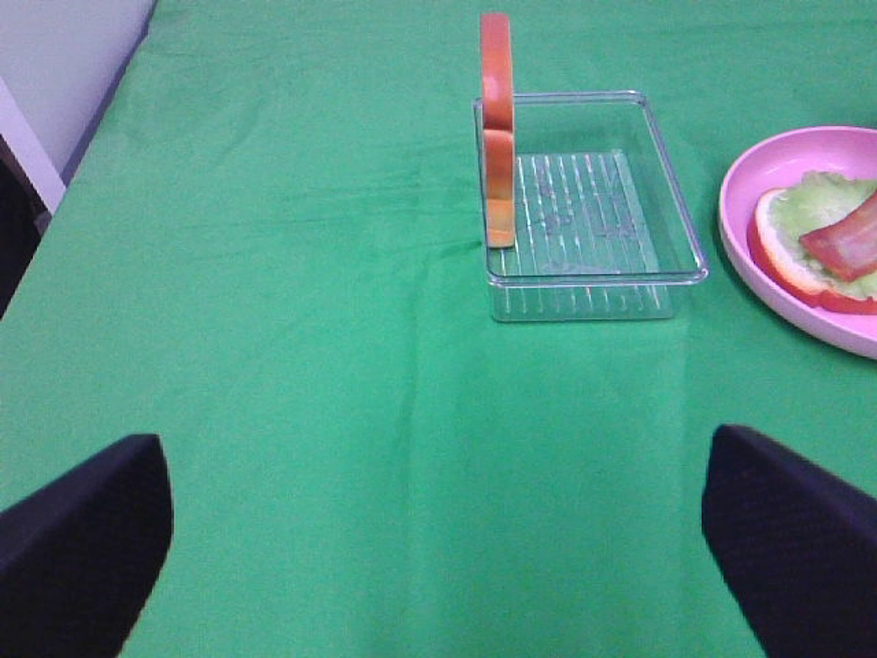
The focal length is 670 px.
Would the gripper still be short of the green cloth near (413, 476) after advancing 45 centimeters in the direction it points?
=> No.
Find the left/right offset of the green cloth near (413, 476) relative to the tips of the gripper. (in cm) Just the number. Use signs: + is right.
=> -1.0
